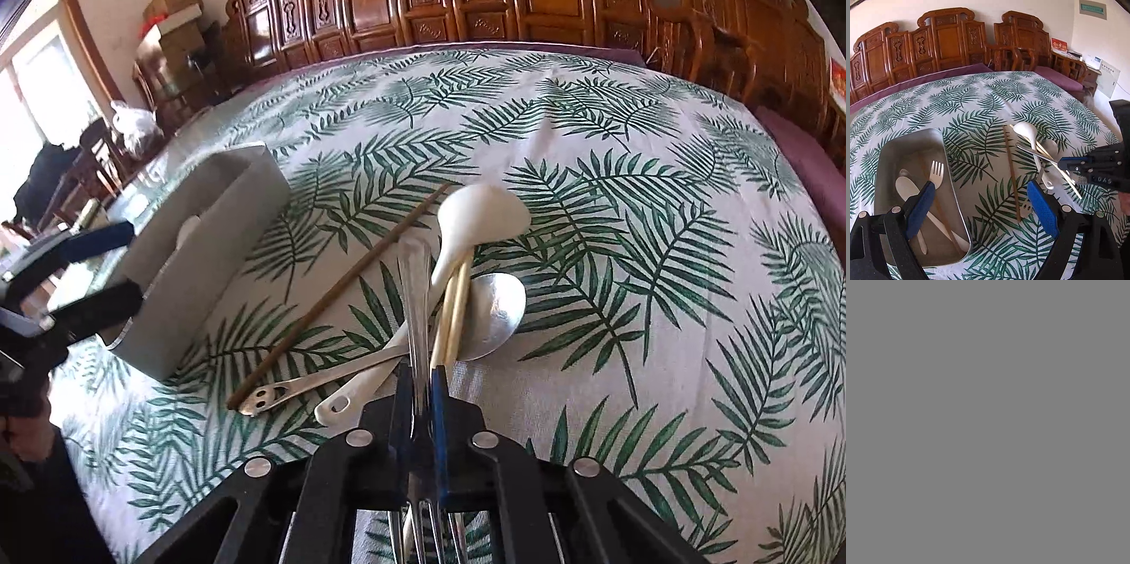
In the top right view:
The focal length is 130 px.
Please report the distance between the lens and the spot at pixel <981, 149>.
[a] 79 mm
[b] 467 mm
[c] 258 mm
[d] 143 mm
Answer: c
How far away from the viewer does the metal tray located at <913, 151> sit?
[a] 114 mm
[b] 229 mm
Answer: b
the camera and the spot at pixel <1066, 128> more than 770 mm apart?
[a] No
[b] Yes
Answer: a
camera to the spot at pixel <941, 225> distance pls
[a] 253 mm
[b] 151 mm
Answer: b
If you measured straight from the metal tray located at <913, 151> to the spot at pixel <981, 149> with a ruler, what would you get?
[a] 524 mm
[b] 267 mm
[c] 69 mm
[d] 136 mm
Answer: d
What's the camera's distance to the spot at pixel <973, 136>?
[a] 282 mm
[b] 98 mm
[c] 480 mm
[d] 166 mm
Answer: a
